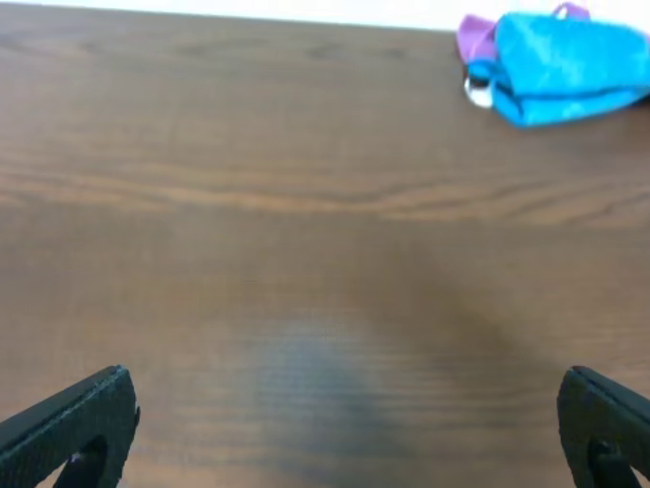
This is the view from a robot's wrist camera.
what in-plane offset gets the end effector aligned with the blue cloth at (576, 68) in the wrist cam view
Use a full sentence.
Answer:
You point straight at the blue cloth after moving 21.5 centimeters right and 5.0 centimeters up.
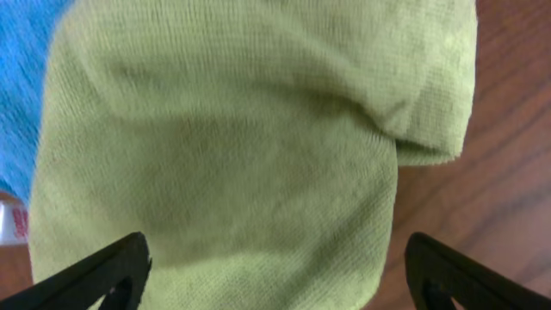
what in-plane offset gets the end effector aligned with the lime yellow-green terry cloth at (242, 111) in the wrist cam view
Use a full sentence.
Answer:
You point straight at the lime yellow-green terry cloth at (242, 111) after moving 1.1 centimeters left and 4.4 centimeters up.
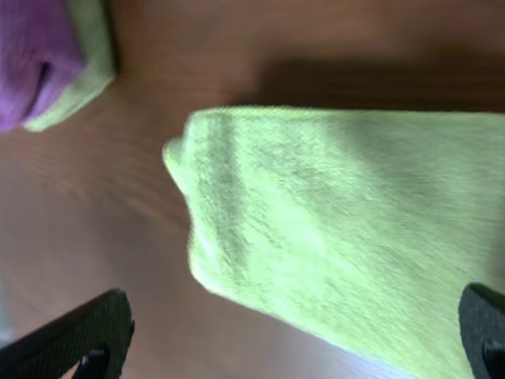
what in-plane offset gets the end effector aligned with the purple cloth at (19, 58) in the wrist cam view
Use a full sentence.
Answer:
You point straight at the purple cloth after moving 19.7 centimeters left and 5.5 centimeters up.
